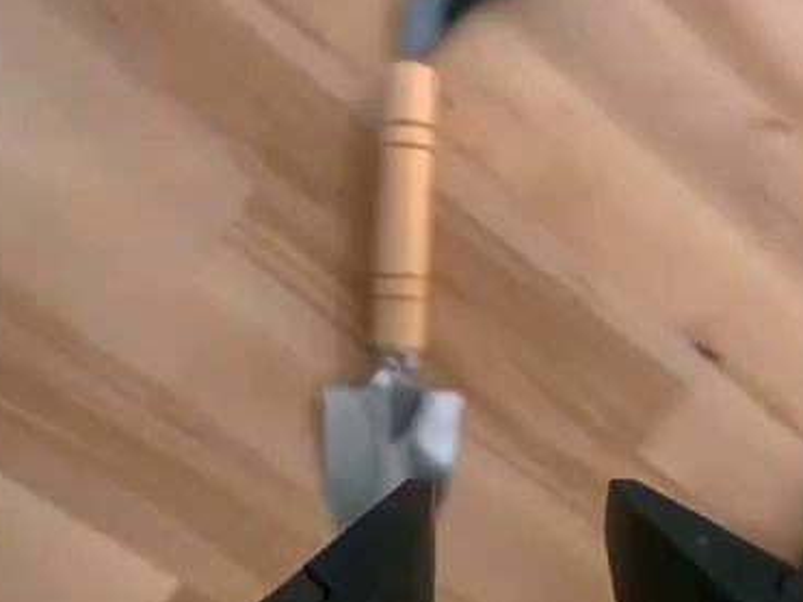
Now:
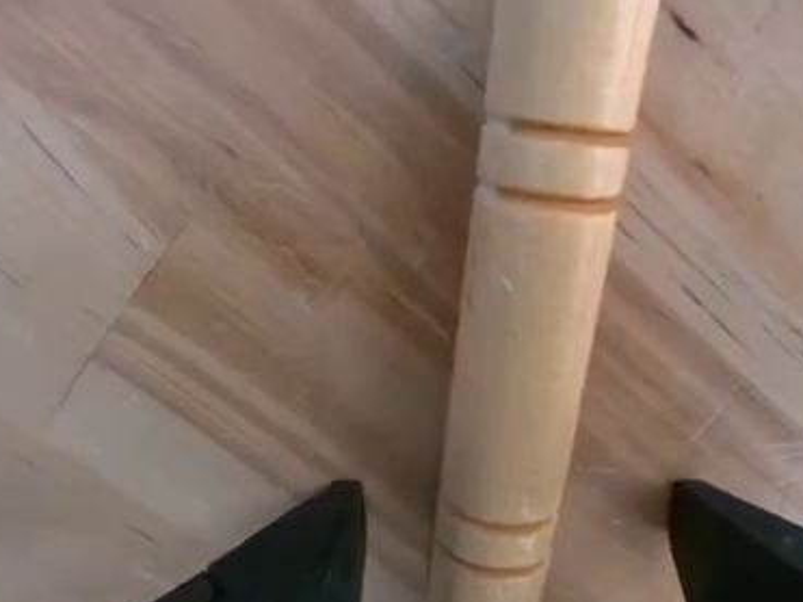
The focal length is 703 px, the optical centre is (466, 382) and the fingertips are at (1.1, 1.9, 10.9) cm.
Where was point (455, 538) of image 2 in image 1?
[374, 286]
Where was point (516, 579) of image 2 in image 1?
[411, 302]
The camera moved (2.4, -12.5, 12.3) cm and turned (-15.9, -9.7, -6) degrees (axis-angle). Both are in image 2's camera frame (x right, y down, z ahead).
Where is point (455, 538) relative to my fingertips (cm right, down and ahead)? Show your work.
In image 1: (374, 286)
Lens distortion: small
With the camera's turn undone = (374, 286) rotated by (15.9, 9.7, 6) degrees = (514, 71)
Disparity in y = 71 - 538 = -467 px
Pixels from centre = 71 - 382 = -311 px
Depth = (focal length · move down - pixels from centre · move ahead) / disparity = (703 · (-12.5) - (-311) · 12.3) / (-467) = (-8787.5 - (-3825.3)) / (-467) = -4962.2 / (-467) = 10.6 cm
Right of the camera = (x - centre x) · depth / focal length = (455 - 466) · 10.6 / 703 = -0.2 cm
Down from the camera = (y - centre y) · depth / focal length = (538 - 382) · 10.6 / 703 = 2.4 cm
Offset = (right, down, depth) - fingertips = (-0.2, 2.4, 10.6) - (1.1, 1.9, 10.9) = (-1.3, 0.5, -0.3) cm
Between the fingers? yes
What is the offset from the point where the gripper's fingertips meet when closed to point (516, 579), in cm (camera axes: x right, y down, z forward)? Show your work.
In image 1: (411, 302)
Lens distortion: small
With the camera's turn undone = (411, 302) rotated by (15.9, 9.7, 6) degrees = (551, 92)
Disparity in y = 92 - 579 = -487 px
Pixels from centre = 92 - 382 = -290 px
Depth = (focal length · move down - pixels from centre · move ahead) / disparity = (703 · (-12.5) - (-290) · 12.3) / (-487) = (-8787.5 - (-3567)) / (-487) = -5220.5 / (-487) = 10.7 cm
Right of the camera = (x - centre x) · depth / focal length = (516 - 466) · 10.7 / 703 = 0.8 cm
Down from the camera = (y - centre y) · depth / focal length = (579 - 382) · 10.7 / 703 = 3.0 cm
Offset = (right, down, depth) - fingertips = (0.8, 3.0, 10.7) - (1.1, 1.9, 10.9) = (-0.3, 1.1, -0.2) cm
Between the fingers? maybe
